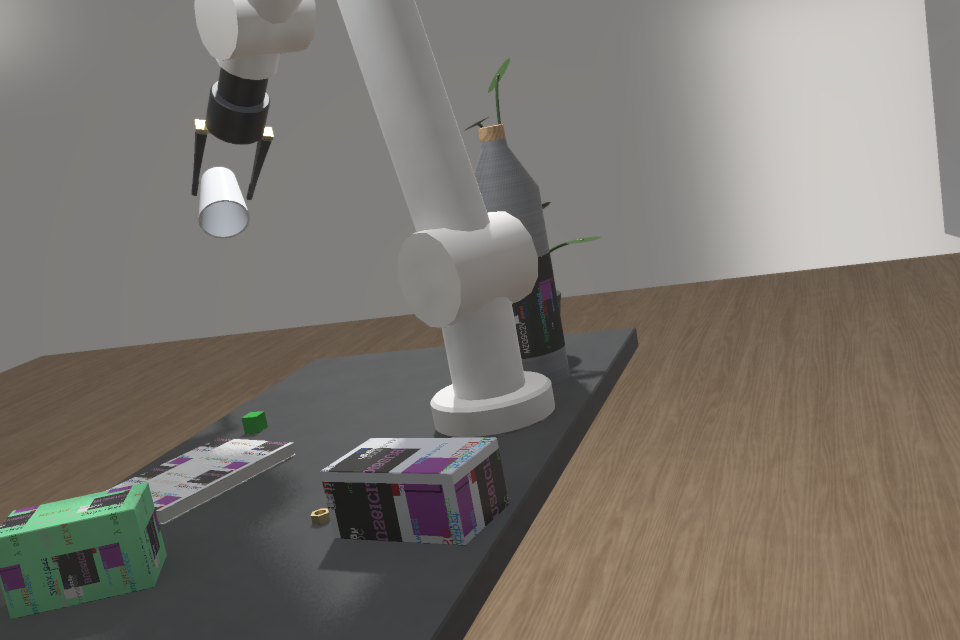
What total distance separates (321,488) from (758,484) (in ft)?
6.558

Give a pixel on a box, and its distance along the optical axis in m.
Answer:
(416, 490), 0.836 m

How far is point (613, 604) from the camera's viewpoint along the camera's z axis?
7.506 ft

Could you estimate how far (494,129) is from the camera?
3.918 ft

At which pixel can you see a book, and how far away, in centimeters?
(208, 473), 108.9 centimeters

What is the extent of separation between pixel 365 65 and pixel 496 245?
23.4 cm

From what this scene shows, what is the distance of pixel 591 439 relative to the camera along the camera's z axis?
3.376 metres

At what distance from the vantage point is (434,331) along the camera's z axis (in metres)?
5.483

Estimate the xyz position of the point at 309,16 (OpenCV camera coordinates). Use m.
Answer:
(-0.211, -0.376, 1.285)

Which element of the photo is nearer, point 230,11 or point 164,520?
point 164,520

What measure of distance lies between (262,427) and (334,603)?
20.83 inches

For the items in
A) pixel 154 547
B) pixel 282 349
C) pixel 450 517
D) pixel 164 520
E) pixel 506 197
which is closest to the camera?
pixel 450 517

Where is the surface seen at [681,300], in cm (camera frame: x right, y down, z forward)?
(100.2, -9.7, 515.3)

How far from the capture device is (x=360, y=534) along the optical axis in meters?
0.876

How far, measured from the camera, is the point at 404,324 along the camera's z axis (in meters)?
5.815

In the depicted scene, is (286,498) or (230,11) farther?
(230,11)

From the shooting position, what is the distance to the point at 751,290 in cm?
509.3

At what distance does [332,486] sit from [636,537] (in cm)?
184.3

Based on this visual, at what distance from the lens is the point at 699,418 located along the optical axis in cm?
338.8
